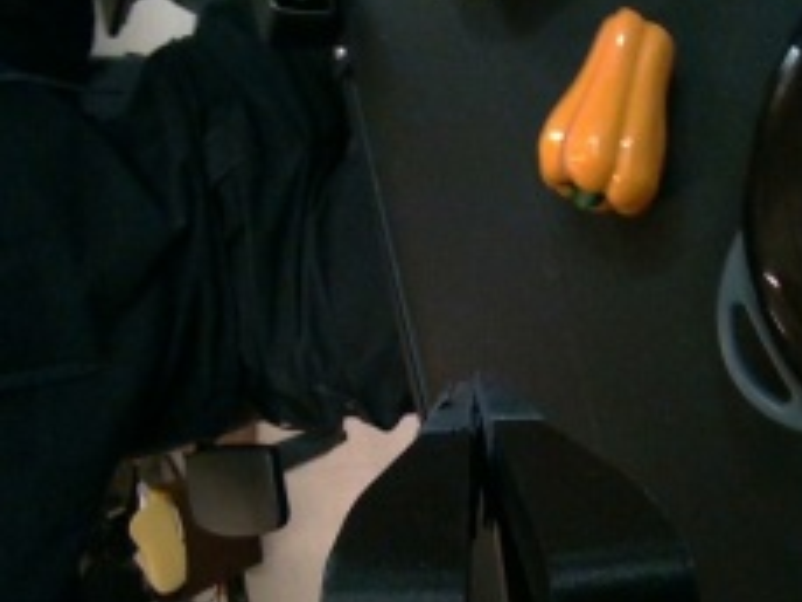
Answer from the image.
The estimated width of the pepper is 0.041 meters.
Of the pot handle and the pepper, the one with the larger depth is the pepper.
